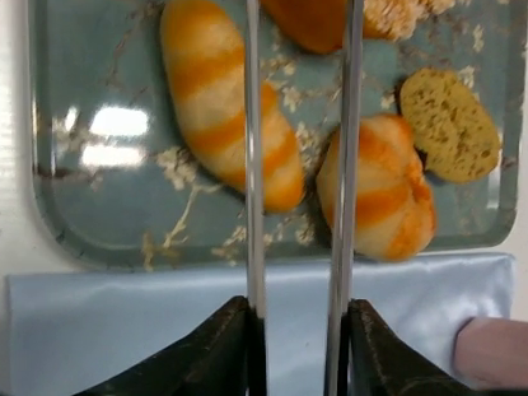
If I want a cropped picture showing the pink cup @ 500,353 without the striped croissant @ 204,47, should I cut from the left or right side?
left
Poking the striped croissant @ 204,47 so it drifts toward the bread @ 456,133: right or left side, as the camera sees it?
left
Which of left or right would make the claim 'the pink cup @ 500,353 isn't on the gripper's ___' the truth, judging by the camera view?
left
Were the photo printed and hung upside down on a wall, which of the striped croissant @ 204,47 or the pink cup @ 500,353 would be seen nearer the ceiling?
the pink cup
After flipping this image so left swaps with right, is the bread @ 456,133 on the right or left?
left
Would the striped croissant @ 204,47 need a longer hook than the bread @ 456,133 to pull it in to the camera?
no
